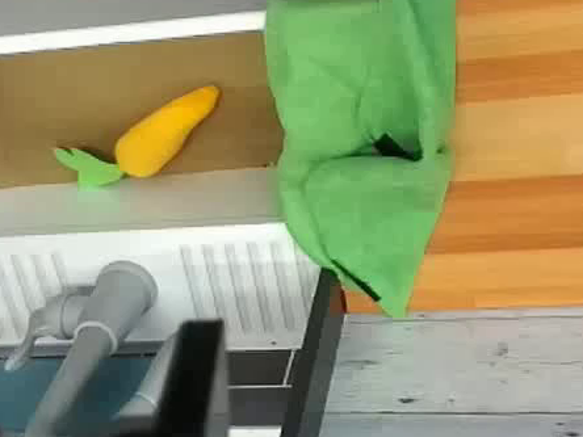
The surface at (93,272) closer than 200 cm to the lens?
yep
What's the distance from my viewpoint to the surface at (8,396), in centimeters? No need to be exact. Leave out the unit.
82
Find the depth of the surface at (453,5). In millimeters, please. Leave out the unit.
609
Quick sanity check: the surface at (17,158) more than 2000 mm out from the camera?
nope
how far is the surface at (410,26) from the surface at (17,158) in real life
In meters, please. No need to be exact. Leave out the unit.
0.43
